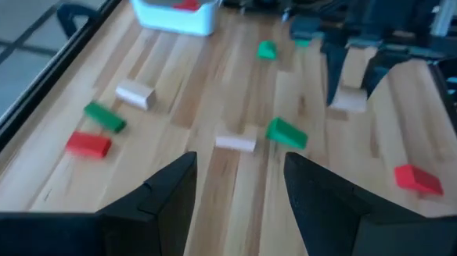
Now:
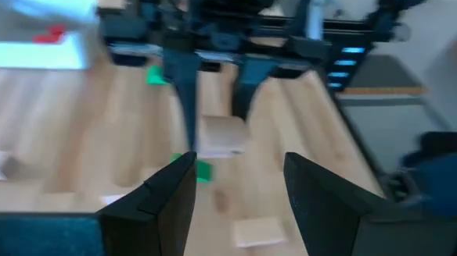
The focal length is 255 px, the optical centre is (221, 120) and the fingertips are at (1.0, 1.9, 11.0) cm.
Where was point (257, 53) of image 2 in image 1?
[395, 44]
